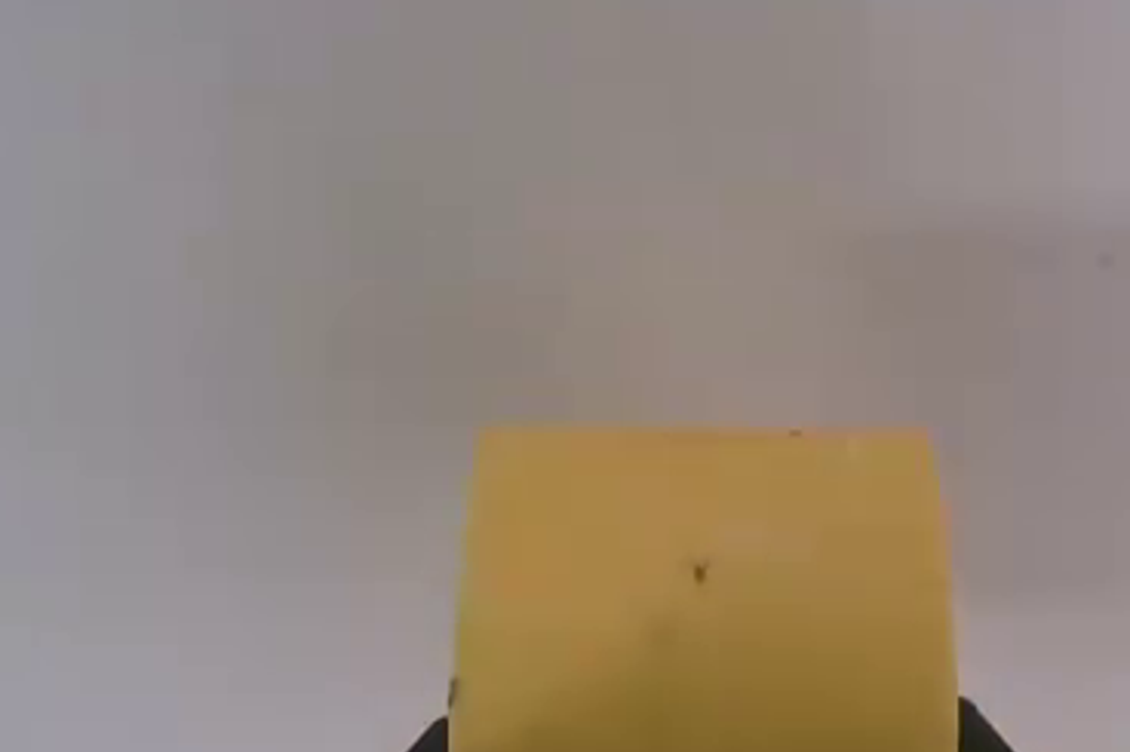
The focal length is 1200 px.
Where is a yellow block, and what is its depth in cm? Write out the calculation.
Pixel: (707, 689)
Edge pixels: (452, 745), (953, 745)
Size in pixels = 953 - 452 = 501 px
Real size ≈ 3.3 cm
Depth = focal length · real size / size in pixels = 1200 · 3.3 / 501 = 7.9 cm
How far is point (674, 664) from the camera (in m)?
0.077
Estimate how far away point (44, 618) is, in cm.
12.9
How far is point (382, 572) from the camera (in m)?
0.130
